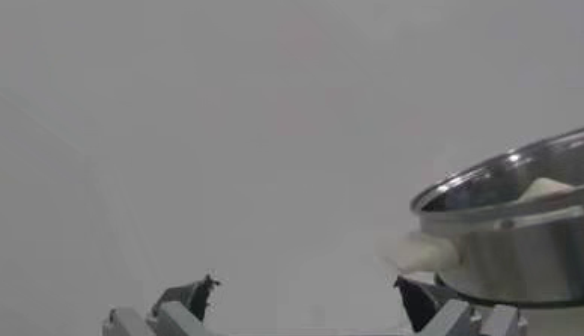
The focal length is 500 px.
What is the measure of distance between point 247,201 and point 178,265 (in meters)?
0.136

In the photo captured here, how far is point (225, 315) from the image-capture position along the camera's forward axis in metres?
0.719

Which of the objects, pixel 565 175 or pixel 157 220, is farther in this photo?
pixel 157 220

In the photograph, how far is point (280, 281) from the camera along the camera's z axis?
72.9cm

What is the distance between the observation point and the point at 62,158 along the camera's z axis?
68.4 centimetres

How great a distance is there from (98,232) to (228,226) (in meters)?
0.183

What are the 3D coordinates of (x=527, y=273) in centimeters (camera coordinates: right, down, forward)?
(14.9, 6.7, 31.5)

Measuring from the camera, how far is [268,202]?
2.373 ft

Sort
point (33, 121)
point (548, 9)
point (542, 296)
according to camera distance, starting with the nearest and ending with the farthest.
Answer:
1. point (542, 296)
2. point (33, 121)
3. point (548, 9)

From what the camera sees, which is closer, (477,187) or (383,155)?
(477,187)

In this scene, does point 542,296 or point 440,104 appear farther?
point 440,104

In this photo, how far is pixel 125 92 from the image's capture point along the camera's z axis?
0.691 m

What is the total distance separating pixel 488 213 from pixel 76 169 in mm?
565

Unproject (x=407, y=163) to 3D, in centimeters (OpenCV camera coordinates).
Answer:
(17.5, -0.7, 76.1)

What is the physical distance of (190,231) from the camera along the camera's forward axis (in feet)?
2.324

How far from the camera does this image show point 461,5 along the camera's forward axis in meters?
0.779

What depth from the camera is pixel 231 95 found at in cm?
71.2

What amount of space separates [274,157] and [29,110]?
13.73 inches

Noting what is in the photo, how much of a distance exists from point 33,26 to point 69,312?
402mm

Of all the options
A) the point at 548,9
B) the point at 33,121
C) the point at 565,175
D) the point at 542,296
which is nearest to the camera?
the point at 542,296

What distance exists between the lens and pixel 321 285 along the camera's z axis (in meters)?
0.738

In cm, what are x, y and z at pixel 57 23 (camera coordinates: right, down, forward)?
(-32.5, -20.0, 67.7)

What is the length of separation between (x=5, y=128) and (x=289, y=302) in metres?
0.472
